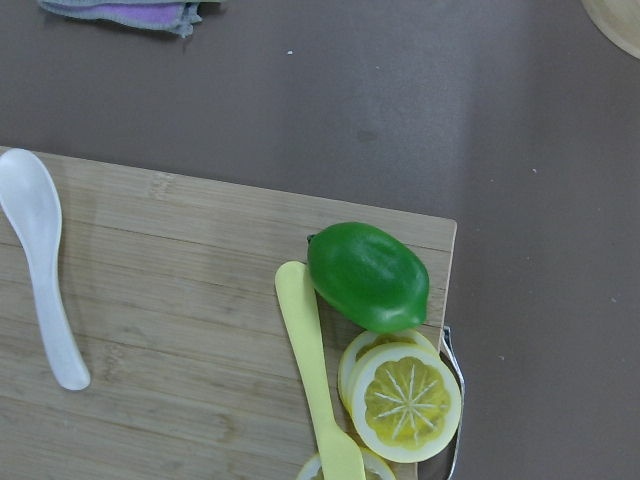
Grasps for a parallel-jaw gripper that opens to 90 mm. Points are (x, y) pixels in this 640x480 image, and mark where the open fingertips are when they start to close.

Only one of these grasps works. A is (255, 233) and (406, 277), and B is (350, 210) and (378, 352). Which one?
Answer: B

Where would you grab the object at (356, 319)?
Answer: [[288, 257], [444, 300]]

